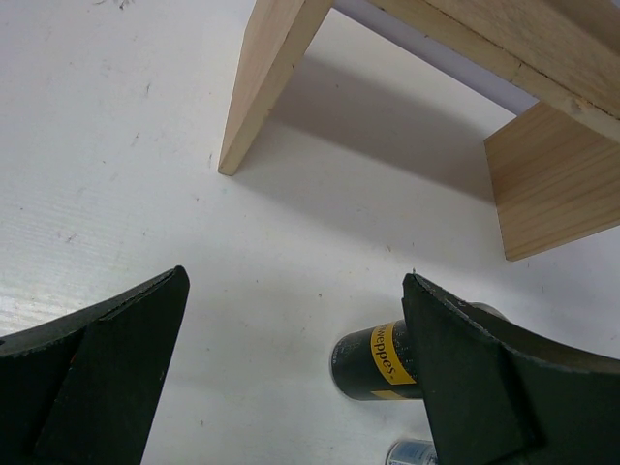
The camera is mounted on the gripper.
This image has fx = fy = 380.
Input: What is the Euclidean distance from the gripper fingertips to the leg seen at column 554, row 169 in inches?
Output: 17.6
